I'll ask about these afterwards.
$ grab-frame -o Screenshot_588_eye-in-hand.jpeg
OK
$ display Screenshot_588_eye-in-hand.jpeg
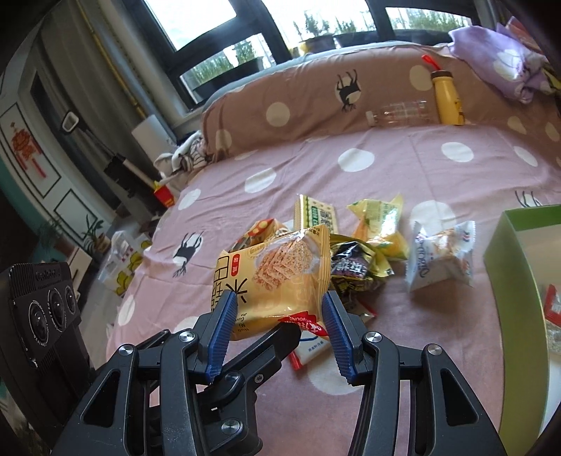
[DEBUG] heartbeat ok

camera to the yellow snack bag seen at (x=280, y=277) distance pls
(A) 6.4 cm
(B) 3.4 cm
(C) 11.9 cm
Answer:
C
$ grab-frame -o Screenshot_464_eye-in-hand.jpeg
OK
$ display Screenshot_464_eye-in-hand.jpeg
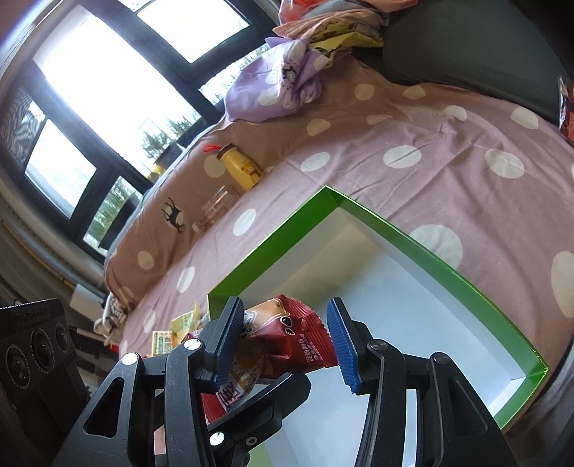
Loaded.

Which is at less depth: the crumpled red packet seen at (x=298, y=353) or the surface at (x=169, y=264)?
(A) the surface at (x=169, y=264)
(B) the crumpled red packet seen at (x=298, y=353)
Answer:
B
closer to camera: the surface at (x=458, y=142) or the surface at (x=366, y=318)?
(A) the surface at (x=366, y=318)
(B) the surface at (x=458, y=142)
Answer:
A
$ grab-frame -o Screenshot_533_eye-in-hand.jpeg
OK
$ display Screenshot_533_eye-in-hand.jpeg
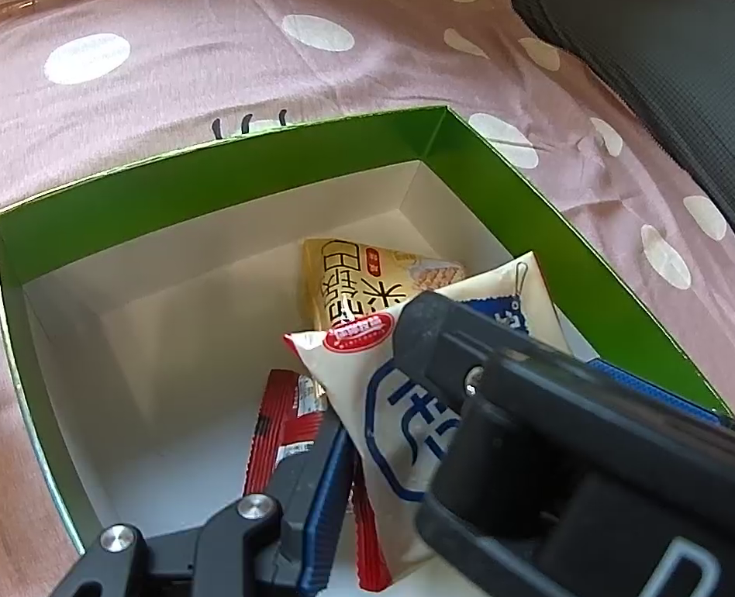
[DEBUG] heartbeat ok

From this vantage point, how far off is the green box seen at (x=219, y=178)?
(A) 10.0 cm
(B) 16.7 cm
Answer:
B
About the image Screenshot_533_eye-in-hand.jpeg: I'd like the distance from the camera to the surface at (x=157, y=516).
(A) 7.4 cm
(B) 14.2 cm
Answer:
B
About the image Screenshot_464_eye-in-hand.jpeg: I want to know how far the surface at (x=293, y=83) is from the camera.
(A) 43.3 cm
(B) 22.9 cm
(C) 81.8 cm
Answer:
A
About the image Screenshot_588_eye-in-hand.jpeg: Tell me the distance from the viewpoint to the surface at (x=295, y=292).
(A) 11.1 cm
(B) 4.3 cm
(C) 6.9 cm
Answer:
A
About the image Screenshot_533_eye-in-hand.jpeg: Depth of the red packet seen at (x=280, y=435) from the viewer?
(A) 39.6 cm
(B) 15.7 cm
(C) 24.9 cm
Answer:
B
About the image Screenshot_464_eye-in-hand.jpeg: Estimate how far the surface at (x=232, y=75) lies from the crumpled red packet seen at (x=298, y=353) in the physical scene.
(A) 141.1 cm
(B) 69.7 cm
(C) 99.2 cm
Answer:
A
